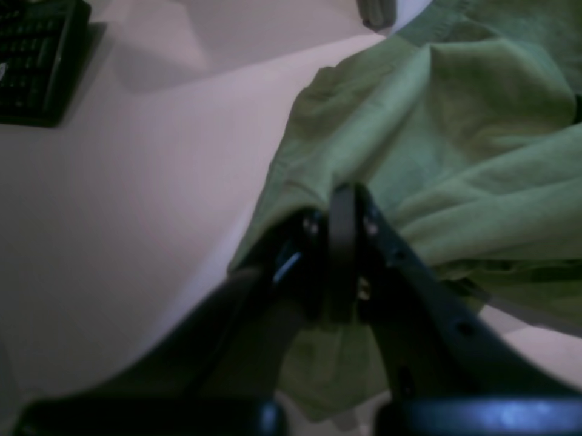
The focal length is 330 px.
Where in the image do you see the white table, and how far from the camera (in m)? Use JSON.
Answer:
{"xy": [122, 200], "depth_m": 0.287}

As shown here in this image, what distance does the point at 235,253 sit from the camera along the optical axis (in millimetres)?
225

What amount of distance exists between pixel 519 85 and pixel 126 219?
0.280m

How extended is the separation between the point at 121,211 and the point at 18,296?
4.61 inches

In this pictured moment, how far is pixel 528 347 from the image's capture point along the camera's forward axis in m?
0.131

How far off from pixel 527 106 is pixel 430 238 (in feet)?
0.283

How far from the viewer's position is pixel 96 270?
274 mm

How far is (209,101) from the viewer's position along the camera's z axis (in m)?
0.281

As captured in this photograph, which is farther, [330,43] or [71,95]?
[71,95]

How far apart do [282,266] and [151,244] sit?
20.2cm

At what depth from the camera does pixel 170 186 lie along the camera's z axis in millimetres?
268

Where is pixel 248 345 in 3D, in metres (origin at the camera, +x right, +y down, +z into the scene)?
(-0.008, 0.025, 0.067)

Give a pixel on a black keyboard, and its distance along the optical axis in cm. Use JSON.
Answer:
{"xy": [8, 61], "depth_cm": 39.3}

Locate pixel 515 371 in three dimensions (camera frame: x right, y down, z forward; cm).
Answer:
(3.6, 2.4, 4.7)

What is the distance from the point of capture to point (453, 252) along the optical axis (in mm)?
132

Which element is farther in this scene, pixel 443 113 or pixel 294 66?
pixel 294 66

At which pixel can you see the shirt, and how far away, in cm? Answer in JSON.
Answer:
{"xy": [486, 151], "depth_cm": 15.7}

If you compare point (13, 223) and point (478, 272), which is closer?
point (478, 272)

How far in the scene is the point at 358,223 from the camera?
99mm

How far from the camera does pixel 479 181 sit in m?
0.142
